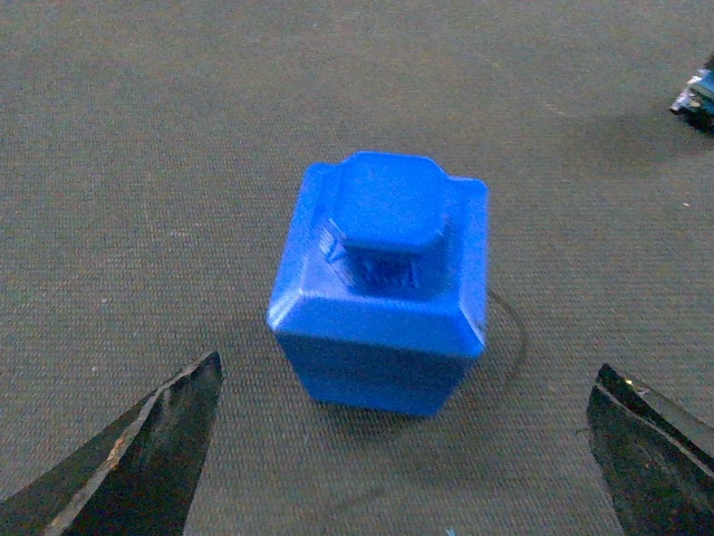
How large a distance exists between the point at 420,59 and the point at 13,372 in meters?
0.240

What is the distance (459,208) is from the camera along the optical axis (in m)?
0.108

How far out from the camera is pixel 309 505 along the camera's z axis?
0.143 m

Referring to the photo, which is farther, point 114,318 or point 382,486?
point 114,318

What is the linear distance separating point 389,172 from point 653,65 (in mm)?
235

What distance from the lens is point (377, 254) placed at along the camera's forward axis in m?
0.088

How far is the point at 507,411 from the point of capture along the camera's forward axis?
0.514 feet

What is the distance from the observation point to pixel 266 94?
0.777ft

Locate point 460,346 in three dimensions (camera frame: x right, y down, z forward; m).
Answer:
(0.019, 0.014, 0.094)

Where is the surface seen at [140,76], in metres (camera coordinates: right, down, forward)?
(-0.124, -0.111, 0.244)

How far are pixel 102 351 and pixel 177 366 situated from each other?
0.030 metres

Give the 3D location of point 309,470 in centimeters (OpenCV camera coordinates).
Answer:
(-1.9, 6.3, 14.8)

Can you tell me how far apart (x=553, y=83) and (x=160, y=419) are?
0.814ft

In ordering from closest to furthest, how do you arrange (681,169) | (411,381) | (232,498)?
(411,381) → (232,498) → (681,169)

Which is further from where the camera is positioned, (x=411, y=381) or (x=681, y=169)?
(x=681, y=169)

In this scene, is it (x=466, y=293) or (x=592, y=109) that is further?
(x=592, y=109)

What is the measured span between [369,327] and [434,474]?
0.077m

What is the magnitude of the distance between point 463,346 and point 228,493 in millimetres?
99

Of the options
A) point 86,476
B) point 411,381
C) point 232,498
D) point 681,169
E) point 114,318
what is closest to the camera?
point 86,476

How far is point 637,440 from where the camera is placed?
0.275 feet

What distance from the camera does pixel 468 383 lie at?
16.1cm

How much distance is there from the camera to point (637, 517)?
8.4 cm

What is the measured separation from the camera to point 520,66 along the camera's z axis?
24.8cm
